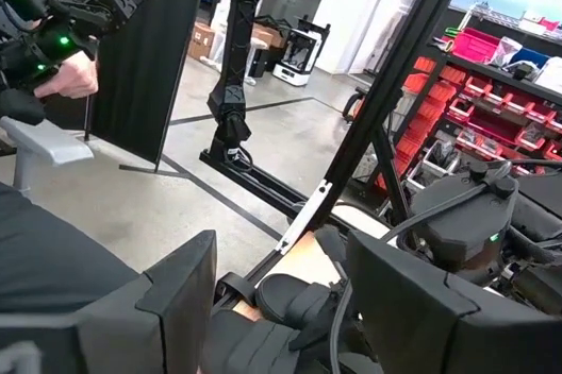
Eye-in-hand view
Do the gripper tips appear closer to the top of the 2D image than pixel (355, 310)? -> yes
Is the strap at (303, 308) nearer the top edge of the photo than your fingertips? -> no
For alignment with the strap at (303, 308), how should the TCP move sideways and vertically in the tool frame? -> 58 mm to the right, then 234 mm down
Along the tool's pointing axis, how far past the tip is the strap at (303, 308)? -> 250 mm
